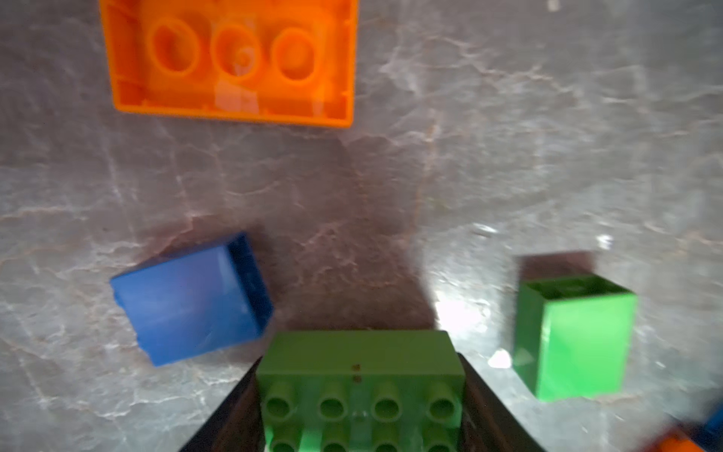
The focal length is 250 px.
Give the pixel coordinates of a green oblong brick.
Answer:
(360,346)

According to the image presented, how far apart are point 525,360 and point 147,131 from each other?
15.7 cm

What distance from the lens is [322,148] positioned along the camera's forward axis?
8.7cm

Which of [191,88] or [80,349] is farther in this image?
[80,349]

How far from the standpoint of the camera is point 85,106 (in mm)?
81

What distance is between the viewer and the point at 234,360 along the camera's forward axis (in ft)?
0.34

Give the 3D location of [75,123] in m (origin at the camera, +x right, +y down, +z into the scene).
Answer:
(-0.091, -0.030, 0.082)

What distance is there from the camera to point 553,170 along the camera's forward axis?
3.59 inches

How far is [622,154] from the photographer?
0.09m

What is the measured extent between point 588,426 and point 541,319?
0.08 m

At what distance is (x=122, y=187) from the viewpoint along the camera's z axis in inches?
3.41

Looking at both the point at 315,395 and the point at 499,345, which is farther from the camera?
the point at 499,345

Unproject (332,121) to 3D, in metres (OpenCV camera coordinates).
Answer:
(-0.007, -0.027, 0.071)

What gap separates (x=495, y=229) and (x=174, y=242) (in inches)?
4.64

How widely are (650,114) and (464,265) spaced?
80mm

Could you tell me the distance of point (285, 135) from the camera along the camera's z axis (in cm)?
8.5

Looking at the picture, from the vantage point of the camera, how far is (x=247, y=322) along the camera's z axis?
0.271 feet

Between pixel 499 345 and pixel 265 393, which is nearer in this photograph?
pixel 265 393
